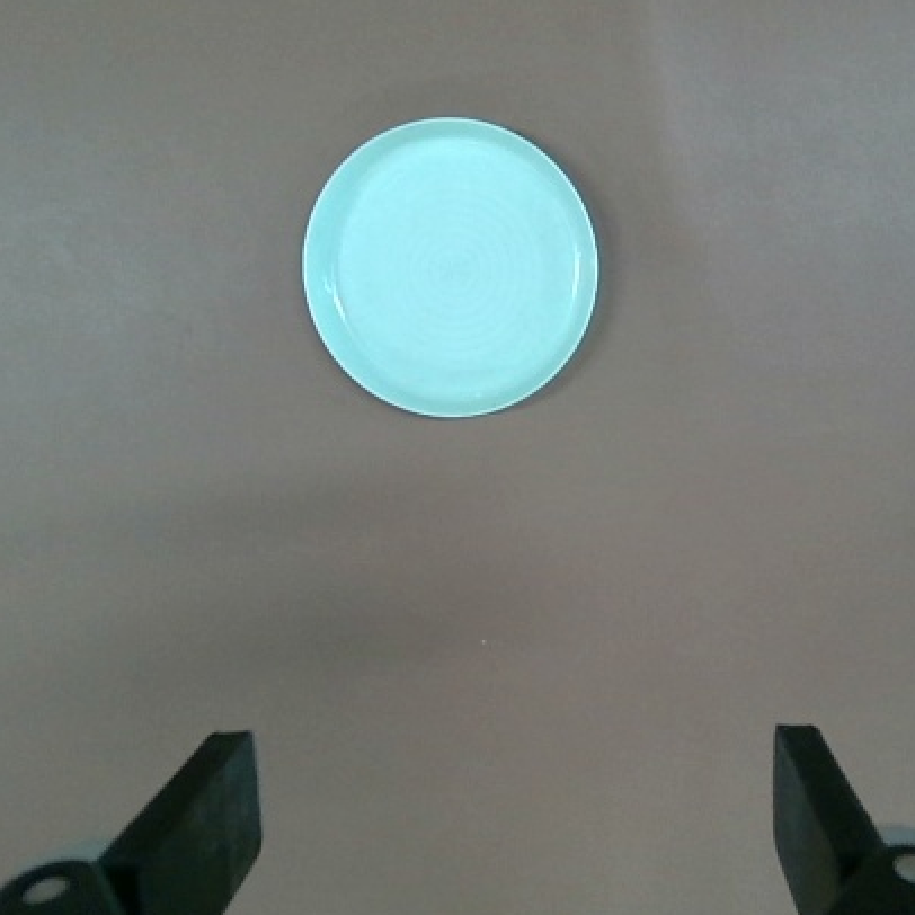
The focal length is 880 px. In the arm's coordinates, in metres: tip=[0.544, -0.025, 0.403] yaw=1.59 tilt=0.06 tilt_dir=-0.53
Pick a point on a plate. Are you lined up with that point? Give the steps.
Plate: pixel (449, 253)
Spot straight below the gripper: (579, 423)
Error right in the picture ≈ -0.081 m
Error up in the picture ≈ 0.110 m
Picture right, in the arm's axes = (cos(yaw), sin(yaw)) = (cos(1.59), sin(1.59)) = (-0.019, 1.000)
Picture up, in the arm's axes = (-sin(yaw), cos(yaw)) = (-1.000, -0.019)
Move = error right * picture right + error up * picture up = -0.081 * (-0.019, 1.000) + 0.110 * (-1.000, -0.019) = (-0.108, -0.083) m
Goal = tip + move = (0.544, -0.025) + (-0.108, -0.083) = (0.436, -0.108) m
Distance to move = sqrt((-0.108)^2 + (-0.083)^2) = 0.136 m
Lined up (within 0.02 m)? 0.136 >= 0.02, so no
